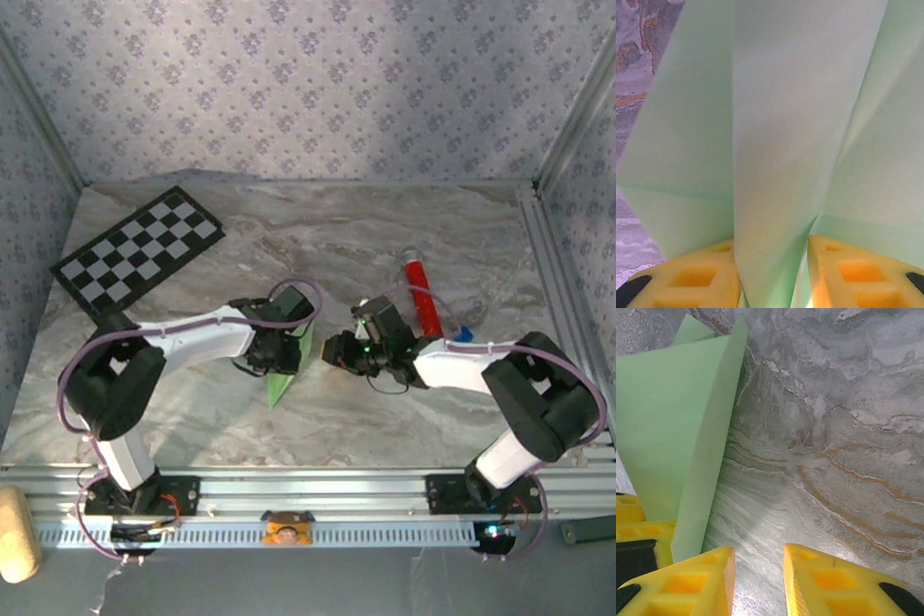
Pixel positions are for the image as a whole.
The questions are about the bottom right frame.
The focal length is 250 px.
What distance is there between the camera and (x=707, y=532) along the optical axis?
0.546ft

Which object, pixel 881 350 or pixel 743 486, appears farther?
pixel 743 486

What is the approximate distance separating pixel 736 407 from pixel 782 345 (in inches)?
1.58

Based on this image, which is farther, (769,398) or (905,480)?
(769,398)

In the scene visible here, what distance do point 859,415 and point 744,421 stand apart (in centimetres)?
6.1

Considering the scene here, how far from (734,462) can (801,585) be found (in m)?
0.087

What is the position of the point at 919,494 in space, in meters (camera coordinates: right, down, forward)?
(0.048, 0.010, 0.083)

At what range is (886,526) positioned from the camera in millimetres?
91

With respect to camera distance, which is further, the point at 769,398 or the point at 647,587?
the point at 769,398

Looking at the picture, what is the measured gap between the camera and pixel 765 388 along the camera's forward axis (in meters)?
0.120

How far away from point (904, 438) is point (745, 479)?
0.260 ft

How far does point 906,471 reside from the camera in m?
0.085

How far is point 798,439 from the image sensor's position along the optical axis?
0.365ft

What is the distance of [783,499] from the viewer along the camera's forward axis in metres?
0.120

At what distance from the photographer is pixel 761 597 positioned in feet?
0.451

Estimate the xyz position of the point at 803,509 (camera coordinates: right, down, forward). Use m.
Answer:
(0.015, 0.021, 0.113)

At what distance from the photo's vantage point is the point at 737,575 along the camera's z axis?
0.491 feet
